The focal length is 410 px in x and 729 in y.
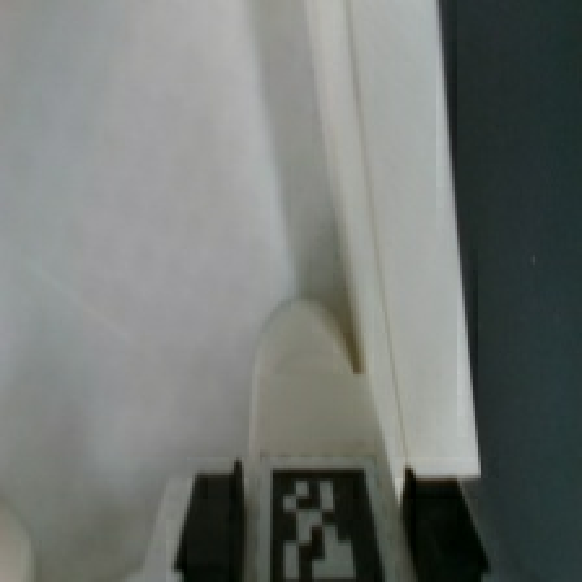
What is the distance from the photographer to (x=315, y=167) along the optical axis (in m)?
0.127

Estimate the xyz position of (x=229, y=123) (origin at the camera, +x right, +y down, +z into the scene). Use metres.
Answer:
(-0.020, -0.027, 0.123)

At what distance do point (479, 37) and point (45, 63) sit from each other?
12.8 cm

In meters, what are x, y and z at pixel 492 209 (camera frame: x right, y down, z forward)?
(0.066, -0.015, 0.139)

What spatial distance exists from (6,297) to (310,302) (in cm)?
9.4

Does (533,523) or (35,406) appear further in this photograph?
(533,523)

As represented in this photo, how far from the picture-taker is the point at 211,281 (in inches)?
5.15

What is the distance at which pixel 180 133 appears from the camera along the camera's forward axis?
0.400ft

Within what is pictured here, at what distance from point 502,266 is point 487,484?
49mm

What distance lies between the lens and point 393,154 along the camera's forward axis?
0.339ft

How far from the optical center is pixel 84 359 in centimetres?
13.2

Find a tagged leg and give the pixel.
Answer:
(318, 481)

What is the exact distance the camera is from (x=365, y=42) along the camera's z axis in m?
0.098

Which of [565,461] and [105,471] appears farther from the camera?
[565,461]

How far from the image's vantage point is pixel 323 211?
13.0 centimetres

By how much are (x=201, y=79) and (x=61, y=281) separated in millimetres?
56

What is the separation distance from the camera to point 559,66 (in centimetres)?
13.2
